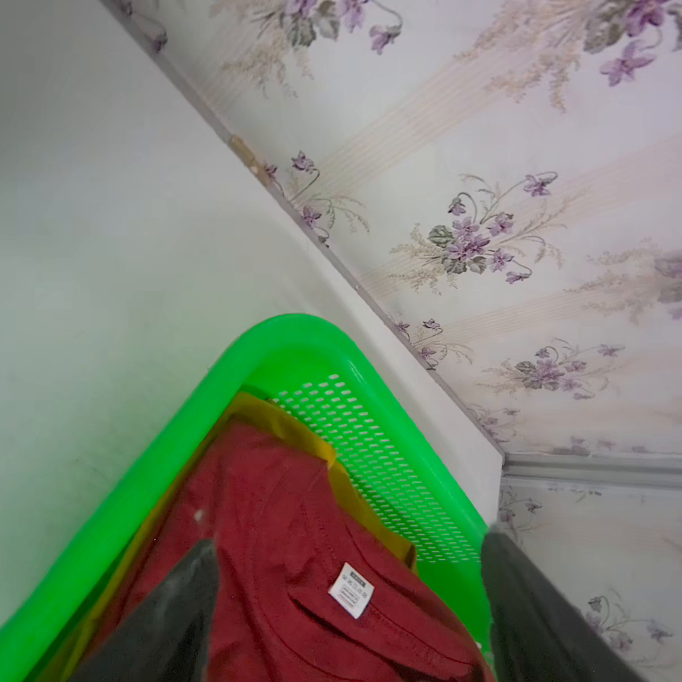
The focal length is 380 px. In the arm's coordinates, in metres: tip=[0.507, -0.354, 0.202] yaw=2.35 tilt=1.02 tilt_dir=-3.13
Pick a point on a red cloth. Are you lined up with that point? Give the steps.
Red cloth: at (258, 500)
Where the gripper would land if lowered vertically: (106, 475)
Gap right in the picture ~ 0.066 m
Gap up in the picture ~ -0.016 m
Picture right, in the arm's axes = (cos(yaw), sin(yaw)) = (cos(2.35), sin(2.35)) = (-0.703, 0.711)
Picture up, in the arm's axes = (-sin(yaw), cos(yaw)) = (-0.711, -0.703)
Move = gap right * picture right + gap up * picture up = 0.066 * (-0.703, 0.711) + (-0.016) * (-0.711, -0.703) = (-0.035, 0.058) m
Target = tip + move = (0.507, -0.354) + (-0.035, 0.058) = (0.472, -0.296) m
Length of the move = sqrt((-0.035)**2 + 0.058**2) = 0.068 m
Lined up (within 0.02 m)? 0.068 >= 0.02, so no
